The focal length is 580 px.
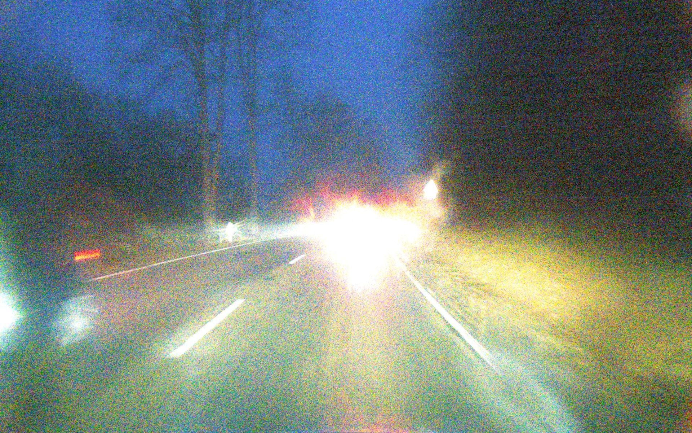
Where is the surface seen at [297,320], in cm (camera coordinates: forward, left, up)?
(829, 77, -146)

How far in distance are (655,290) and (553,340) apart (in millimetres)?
1559

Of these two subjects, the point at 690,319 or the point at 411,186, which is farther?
the point at 411,186

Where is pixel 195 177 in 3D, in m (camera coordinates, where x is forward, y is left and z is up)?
(41.19, 11.05, 2.41)

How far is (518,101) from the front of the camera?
79.8 ft

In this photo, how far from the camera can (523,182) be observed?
69.9ft

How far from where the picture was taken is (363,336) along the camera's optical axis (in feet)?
24.1

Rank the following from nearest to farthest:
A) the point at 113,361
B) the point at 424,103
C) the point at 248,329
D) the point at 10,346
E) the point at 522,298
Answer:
1. the point at 10,346
2. the point at 113,361
3. the point at 248,329
4. the point at 522,298
5. the point at 424,103

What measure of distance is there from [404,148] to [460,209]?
4823 millimetres

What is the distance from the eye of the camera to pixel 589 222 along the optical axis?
1146 centimetres

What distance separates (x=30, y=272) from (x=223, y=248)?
19.0 meters

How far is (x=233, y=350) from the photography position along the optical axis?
671 cm

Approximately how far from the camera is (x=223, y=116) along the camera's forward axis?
41.5 metres

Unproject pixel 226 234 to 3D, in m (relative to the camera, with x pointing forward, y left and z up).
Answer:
(27.76, 5.96, -0.99)

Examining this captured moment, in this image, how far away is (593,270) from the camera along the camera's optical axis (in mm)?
8807

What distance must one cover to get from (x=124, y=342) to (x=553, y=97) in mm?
16319

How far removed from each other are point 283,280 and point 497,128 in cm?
1768

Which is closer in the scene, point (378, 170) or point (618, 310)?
point (618, 310)

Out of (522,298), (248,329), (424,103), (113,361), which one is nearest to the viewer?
(113,361)

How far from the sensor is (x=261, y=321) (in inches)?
332

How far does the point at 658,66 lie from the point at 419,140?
96.5 feet

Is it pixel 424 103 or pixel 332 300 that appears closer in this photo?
pixel 332 300

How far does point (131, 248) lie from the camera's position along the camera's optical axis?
83.9 ft
